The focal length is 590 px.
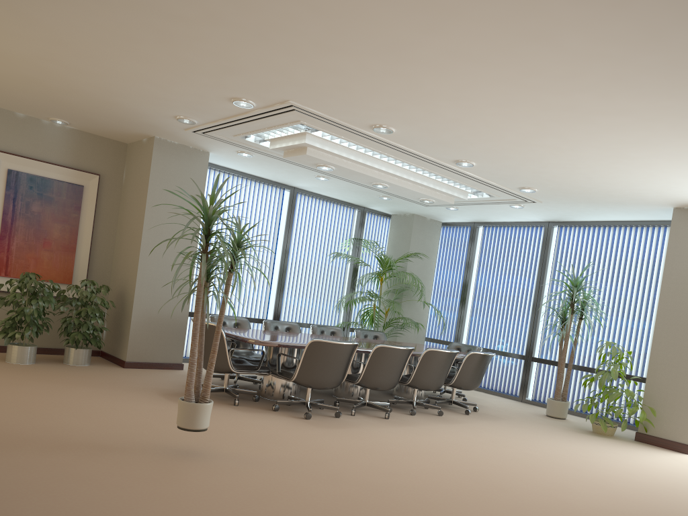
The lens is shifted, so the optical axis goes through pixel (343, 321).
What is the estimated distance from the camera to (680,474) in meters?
6.04

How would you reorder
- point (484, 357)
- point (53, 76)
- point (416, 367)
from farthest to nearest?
point (484, 357) > point (416, 367) > point (53, 76)

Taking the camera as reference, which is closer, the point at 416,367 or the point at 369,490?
the point at 369,490

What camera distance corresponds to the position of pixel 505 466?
17.5 feet

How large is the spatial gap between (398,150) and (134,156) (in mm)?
3813

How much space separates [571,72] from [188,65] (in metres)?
3.02

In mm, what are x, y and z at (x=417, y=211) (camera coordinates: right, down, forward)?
(1330, -1971, 10708)

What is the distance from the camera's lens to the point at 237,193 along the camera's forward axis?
938 cm

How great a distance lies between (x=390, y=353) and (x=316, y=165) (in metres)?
2.49

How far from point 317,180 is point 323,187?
1.63 ft

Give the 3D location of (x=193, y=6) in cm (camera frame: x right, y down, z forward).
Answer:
(-98, -205, 386)

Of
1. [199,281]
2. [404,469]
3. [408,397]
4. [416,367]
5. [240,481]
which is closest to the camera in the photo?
[240,481]

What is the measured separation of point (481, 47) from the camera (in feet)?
12.7

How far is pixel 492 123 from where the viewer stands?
17.5 feet

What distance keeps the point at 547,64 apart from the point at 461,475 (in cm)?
314

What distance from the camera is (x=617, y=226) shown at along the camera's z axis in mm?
9069

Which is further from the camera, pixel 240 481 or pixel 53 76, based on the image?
pixel 53 76

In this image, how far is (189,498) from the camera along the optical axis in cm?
350

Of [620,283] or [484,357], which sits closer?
[484,357]

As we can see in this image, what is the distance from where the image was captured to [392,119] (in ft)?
18.5

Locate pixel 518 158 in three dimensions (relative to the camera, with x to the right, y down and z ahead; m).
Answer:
(1.86, -1.74, 6.32)

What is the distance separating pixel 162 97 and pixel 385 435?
4.06 metres

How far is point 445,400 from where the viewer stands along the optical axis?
807cm
